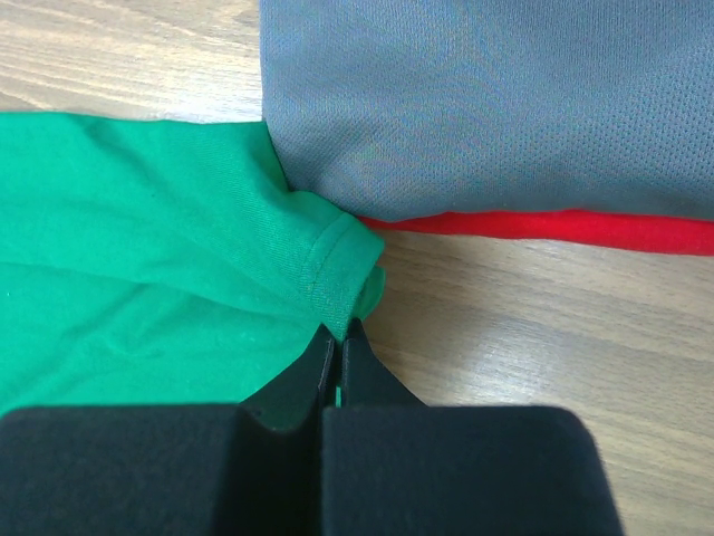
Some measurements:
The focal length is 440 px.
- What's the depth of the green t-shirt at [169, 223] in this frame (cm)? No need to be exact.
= 21
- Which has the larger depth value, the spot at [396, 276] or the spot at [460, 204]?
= spot at [396, 276]
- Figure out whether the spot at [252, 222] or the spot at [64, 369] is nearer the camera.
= spot at [252, 222]
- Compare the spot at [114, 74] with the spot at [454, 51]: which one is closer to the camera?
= spot at [454, 51]
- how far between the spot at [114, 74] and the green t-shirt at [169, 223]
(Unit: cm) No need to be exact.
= 10
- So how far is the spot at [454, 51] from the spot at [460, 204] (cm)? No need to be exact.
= 5
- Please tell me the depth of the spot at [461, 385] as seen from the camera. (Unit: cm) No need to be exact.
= 21
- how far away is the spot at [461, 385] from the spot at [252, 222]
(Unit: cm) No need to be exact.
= 13
